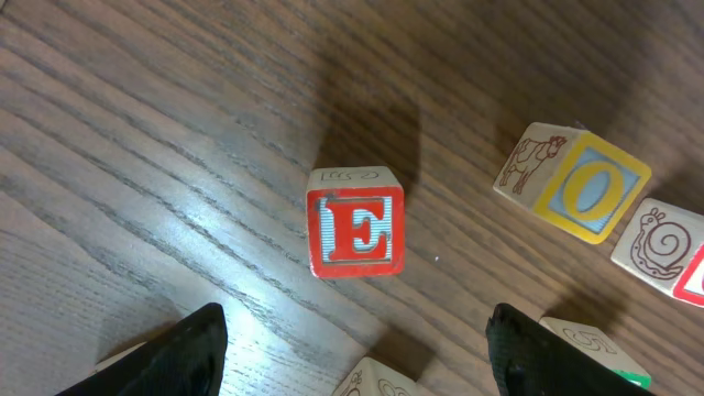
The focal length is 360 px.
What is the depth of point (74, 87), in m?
0.12
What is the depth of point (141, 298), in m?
0.15
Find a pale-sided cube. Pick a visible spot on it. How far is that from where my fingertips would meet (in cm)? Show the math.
Where the fingertips would meet: pixel (351, 324), depth ≈ 9.5 cm
Pale-sided cube: pixel (570, 176), depth ≈ 11.1 cm
Forward = object depth - fingertip depth = 11.1 - 9.5 = 1.6 cm
Right of the fingertips ≈ 6.8 cm
Down from the fingertips ≈ -4.0 cm
Distance = sqrt(forward^2 + right^2 + down^2) = sqrt(1.6^2 + 6.8^2 + (-4.0)^2) = 8.0 cm
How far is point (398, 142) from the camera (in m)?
0.14
